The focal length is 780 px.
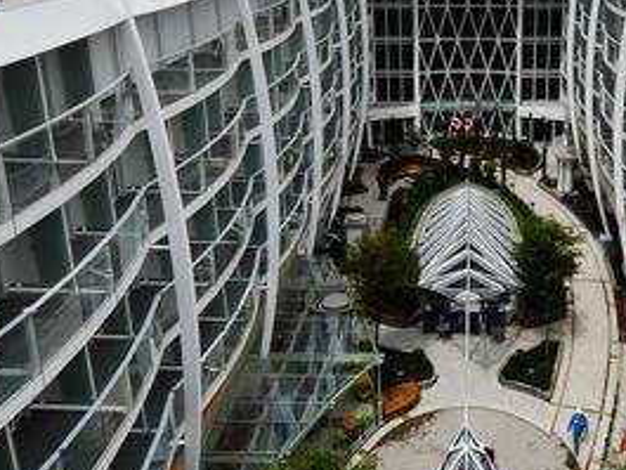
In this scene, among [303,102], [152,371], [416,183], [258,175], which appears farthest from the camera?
[416,183]

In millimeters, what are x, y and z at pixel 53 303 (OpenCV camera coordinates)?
(-3418, 844, 11871)

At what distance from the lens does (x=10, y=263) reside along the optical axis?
476 inches

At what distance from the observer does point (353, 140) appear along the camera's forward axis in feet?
113

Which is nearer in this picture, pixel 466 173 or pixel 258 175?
pixel 258 175

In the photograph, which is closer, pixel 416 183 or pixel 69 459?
pixel 69 459

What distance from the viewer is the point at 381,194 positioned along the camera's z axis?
34042 millimetres

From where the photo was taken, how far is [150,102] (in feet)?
42.2

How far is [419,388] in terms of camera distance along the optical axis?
22.2 metres

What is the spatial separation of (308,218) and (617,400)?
1120cm

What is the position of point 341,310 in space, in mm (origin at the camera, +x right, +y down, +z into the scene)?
(957, 2187, 24337)

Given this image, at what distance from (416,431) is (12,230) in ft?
44.2

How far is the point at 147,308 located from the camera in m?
15.1

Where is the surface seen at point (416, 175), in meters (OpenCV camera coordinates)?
(4.55, -2.57, 34.05)

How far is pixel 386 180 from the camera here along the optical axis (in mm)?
34820

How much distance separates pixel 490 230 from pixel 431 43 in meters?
14.0

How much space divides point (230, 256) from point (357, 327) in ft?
20.8

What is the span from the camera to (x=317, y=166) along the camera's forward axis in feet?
84.9

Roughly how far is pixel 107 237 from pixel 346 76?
775 inches

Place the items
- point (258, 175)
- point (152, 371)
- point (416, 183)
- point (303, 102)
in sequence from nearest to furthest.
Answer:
point (152, 371)
point (258, 175)
point (303, 102)
point (416, 183)

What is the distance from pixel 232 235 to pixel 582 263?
46.6 feet

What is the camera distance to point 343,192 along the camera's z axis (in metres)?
34.3
